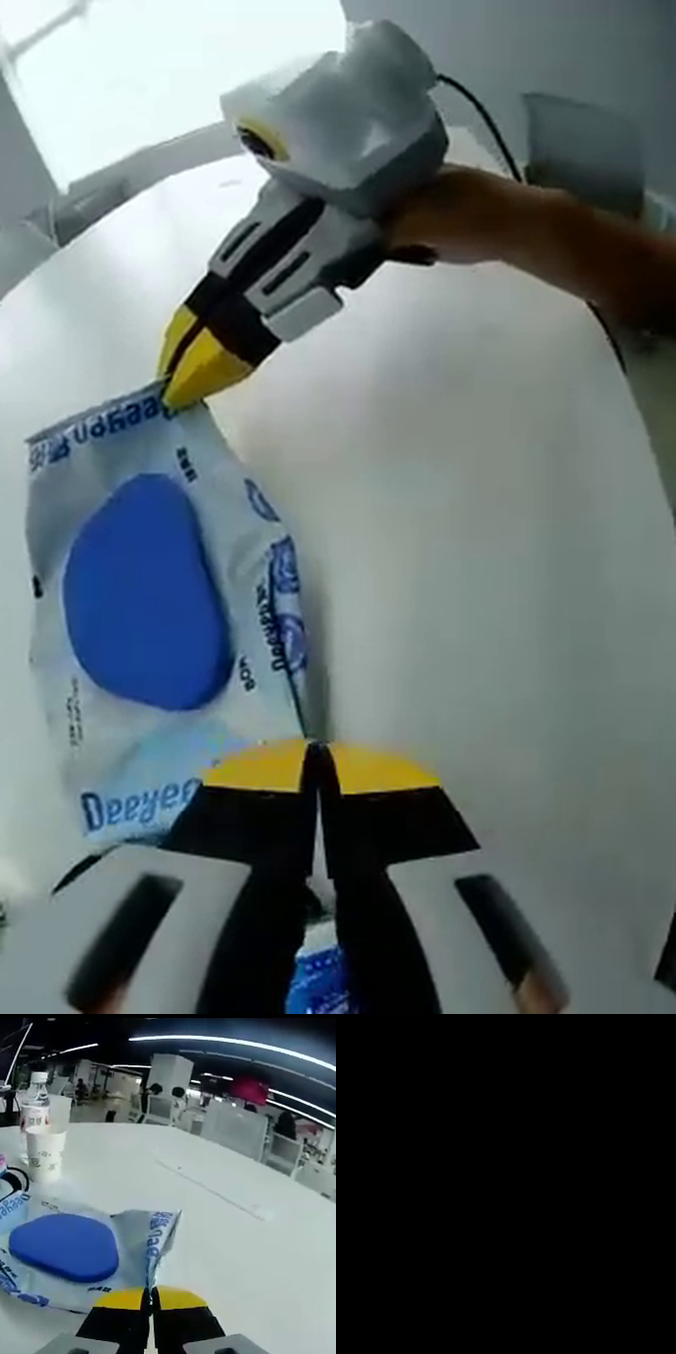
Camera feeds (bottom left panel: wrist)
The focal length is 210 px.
**quick check: the point at [11, 1241] or the paper cup at [47, 1154] closer to cam?
Options: the paper cup at [47, 1154] | the point at [11, 1241]**
the point at [11, 1241]

**Looking at this photo, what's the depth of the point at [98, 1137]?
Options: 0.62 metres | 3.67 metres | 1.12 metres | 2.02 metres**
0.62 metres

**Estimate the distance from the camera to the point at [302, 1273].
Options: 0.13 metres | 0.25 metres**
0.25 metres

**does the point at [217, 1030] sit further than 4.4 metres away from the lens
Options: Yes | No**
No

**Depth estimate for the point at [127, 1051], please.
Options: 4.39 metres | 7.20 metres | 11.80 metres**
4.39 metres

**Checking: how far is the point at [162, 1202] from my camera right now?
Options: 0.34 metres | 0.50 metres**
0.34 metres

